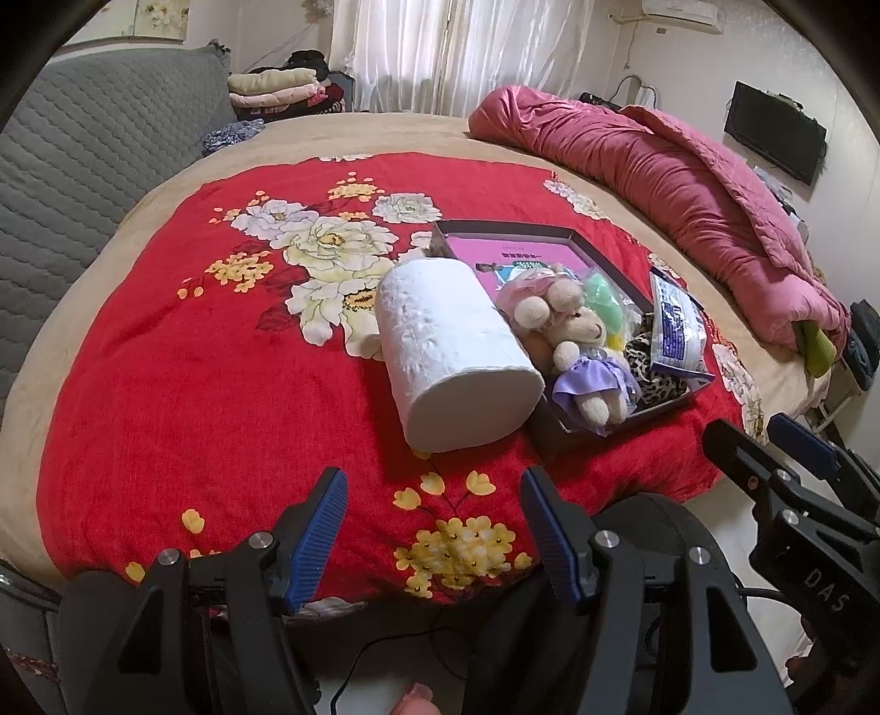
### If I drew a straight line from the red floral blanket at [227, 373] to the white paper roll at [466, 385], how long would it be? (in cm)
approx. 20.2 cm

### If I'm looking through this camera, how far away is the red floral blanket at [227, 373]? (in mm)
approx. 245 mm

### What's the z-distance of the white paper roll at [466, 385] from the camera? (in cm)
approx. 18.4 cm

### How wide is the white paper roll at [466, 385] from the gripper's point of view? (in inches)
approx. 3.2 in

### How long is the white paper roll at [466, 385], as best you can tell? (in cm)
approx. 14.4 cm

